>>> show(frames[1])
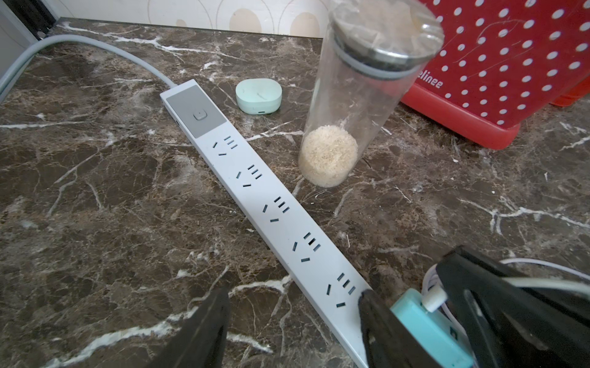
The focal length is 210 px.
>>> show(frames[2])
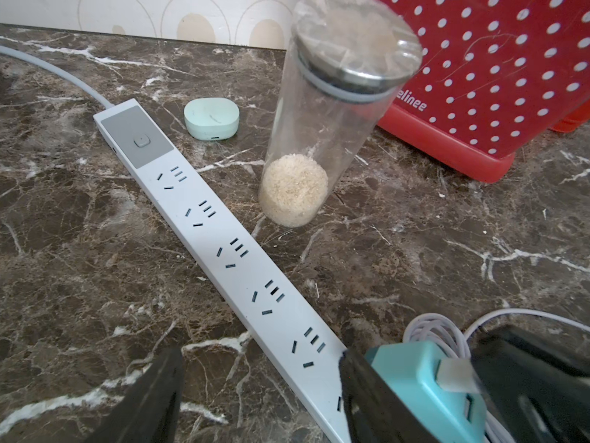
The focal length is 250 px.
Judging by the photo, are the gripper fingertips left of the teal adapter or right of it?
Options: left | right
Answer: left
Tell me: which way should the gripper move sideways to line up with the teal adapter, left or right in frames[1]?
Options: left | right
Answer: right
